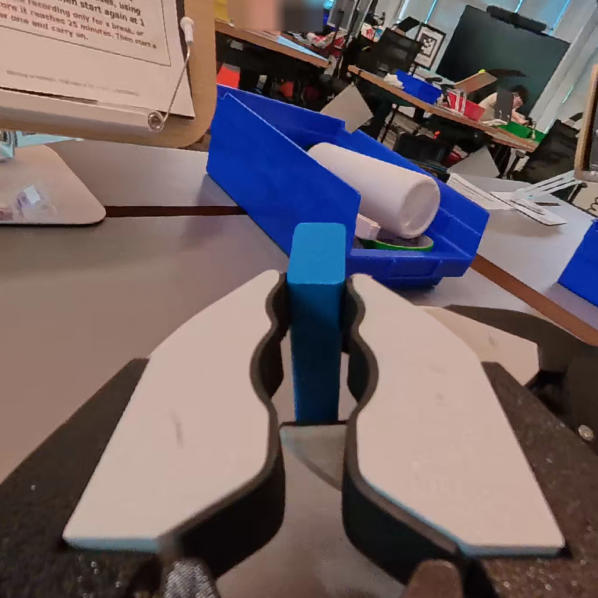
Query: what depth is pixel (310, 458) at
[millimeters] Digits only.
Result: 146
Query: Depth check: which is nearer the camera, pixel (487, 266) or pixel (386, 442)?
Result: pixel (386, 442)
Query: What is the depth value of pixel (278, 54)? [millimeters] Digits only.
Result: 2137
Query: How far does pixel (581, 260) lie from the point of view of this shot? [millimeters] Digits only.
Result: 699
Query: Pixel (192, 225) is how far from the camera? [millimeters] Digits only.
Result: 474
